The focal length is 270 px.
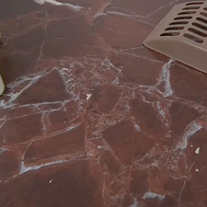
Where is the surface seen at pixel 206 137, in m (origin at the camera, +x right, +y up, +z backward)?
(0.084, -0.026, -0.214)

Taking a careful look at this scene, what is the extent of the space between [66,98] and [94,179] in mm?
77

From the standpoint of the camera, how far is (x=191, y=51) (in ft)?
0.83

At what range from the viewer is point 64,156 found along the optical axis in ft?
0.70

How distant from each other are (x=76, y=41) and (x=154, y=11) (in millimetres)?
106

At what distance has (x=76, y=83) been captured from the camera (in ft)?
0.85

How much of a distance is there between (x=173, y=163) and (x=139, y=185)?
29 mm

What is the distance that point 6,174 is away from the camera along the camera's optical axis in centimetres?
21.0

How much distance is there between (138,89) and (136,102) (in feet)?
0.05

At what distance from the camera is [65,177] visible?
0.669 ft

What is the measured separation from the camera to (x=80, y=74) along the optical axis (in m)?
0.27

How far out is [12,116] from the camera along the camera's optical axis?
0.790 ft

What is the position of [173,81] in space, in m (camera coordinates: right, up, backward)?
(0.067, 0.019, -0.253)

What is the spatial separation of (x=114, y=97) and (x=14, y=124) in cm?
8.2

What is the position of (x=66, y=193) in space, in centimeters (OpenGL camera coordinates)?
(-2.3, -5.6, -19.7)

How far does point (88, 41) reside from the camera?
296 millimetres

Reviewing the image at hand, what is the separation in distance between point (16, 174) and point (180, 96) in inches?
5.60

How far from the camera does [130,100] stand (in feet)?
0.80
